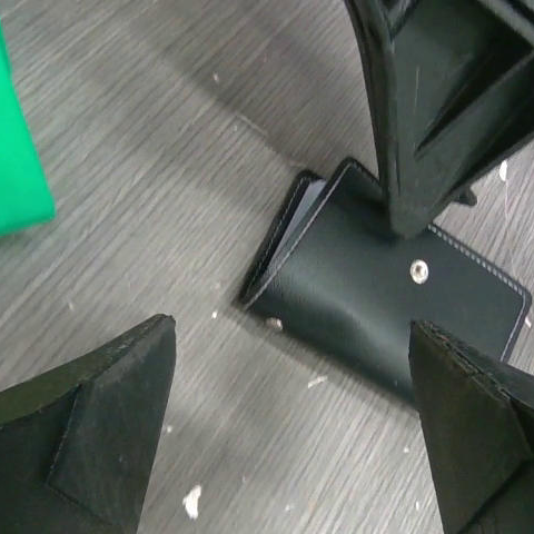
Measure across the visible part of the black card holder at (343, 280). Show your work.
Actual span ≈ 11.6 cm
Edge pixels: (273, 221), (510, 352)
Apparent span = √((510 − 273)² + (352 − 221)²) = 271 px
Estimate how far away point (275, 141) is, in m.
0.213
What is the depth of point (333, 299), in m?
0.182
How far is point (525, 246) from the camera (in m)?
0.261
